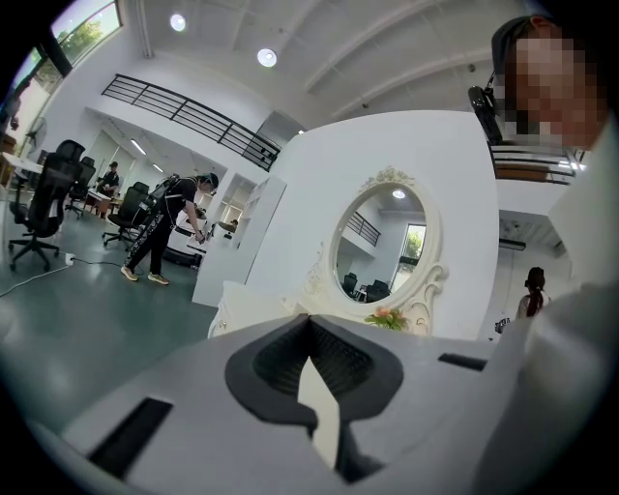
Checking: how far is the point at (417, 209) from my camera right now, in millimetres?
507 millimetres.
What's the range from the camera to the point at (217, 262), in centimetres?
162.8 centimetres.
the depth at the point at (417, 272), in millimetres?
418 millimetres.
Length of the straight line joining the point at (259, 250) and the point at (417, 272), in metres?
1.729 metres.
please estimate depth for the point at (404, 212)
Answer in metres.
0.568 metres.
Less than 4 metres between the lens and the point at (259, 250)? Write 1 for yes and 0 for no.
1
